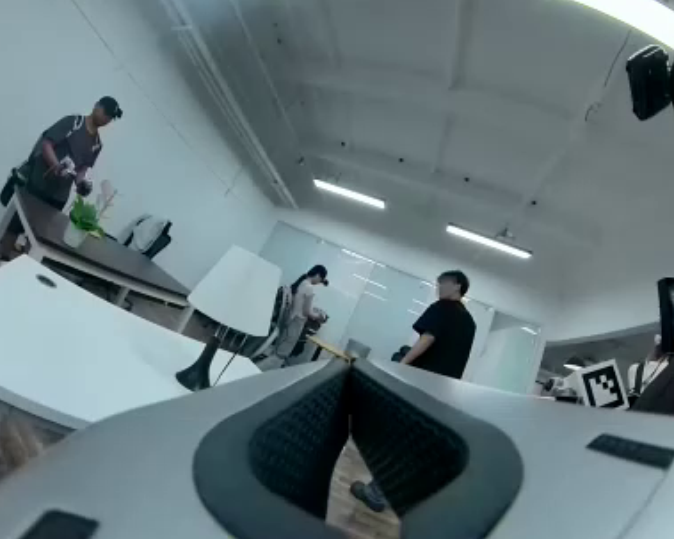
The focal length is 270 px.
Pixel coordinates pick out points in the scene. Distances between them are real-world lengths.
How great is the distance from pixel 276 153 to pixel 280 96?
1029 mm

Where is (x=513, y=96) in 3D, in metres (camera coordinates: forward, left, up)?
(2.150, -1.872, 1.760)

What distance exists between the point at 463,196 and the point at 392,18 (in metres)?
2.642

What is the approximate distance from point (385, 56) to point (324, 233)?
3.229 meters

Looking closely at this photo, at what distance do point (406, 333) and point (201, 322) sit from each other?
10.750 ft

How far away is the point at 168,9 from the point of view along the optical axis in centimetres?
165.5

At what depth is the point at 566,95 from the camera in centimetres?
178.6

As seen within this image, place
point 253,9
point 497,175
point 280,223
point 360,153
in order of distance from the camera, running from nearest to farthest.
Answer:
point 253,9 < point 497,175 < point 360,153 < point 280,223

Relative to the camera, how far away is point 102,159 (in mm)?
2260

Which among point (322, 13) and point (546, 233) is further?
point (546, 233)

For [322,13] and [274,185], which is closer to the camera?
[322,13]

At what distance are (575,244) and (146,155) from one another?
6215 millimetres

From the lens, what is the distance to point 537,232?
12.067ft

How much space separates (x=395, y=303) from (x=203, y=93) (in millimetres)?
4265

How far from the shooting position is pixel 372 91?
2.908 m

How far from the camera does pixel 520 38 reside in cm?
155.8

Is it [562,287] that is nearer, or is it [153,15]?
[153,15]

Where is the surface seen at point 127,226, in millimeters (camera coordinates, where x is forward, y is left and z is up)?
(2878, 2634, 450)

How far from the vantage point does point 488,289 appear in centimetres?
414.6

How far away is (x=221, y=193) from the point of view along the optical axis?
4.056 metres

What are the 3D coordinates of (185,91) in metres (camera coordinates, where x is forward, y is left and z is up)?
(2.735, 1.983, 2.213)

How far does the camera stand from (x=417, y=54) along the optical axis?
2.240 meters

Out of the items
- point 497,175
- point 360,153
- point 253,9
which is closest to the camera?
point 253,9
